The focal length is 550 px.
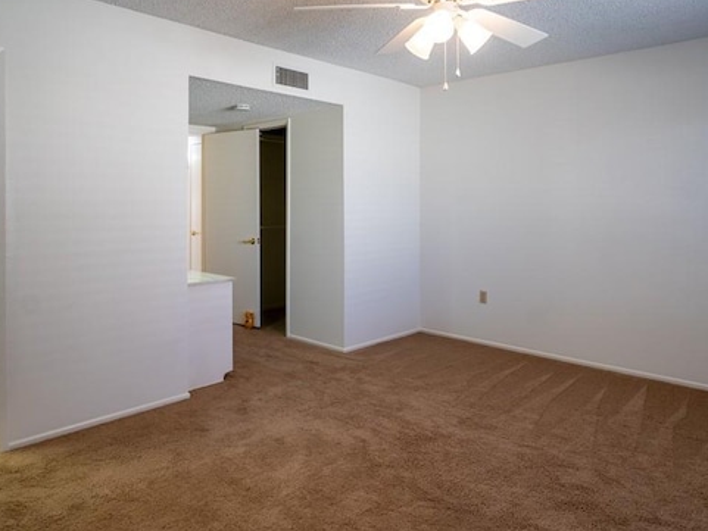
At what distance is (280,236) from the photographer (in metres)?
6.74

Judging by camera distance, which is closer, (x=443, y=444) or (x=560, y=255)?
(x=443, y=444)

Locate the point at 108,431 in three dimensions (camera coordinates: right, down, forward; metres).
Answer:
(-1.36, 0.92, 2.92)

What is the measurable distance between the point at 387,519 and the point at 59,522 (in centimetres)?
130

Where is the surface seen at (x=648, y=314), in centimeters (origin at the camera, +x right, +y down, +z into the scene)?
(211, 35, 416)

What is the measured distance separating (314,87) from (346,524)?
10.4 ft

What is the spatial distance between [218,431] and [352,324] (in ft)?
6.38

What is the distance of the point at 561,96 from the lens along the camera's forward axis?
4445mm

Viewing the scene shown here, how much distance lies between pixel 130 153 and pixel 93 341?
1.09 metres

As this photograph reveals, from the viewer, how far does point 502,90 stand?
15.6ft

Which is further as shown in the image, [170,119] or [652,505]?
[170,119]

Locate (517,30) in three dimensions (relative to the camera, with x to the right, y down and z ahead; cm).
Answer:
(74, -108, 258)

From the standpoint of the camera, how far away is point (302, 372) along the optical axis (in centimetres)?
407

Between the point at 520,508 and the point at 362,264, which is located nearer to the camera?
the point at 520,508

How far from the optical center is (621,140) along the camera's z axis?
4.19m

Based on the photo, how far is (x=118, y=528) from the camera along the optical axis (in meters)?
2.05

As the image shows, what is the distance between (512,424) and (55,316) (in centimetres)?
261

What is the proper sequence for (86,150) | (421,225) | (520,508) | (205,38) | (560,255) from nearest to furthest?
(520,508)
(86,150)
(205,38)
(560,255)
(421,225)

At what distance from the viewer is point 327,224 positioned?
15.5ft

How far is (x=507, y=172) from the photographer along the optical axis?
15.7ft

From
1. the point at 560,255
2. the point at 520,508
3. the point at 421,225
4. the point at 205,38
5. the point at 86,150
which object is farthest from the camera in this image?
the point at 421,225

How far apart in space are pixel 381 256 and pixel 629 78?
90.6 inches

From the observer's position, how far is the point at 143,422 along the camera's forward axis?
3.05m
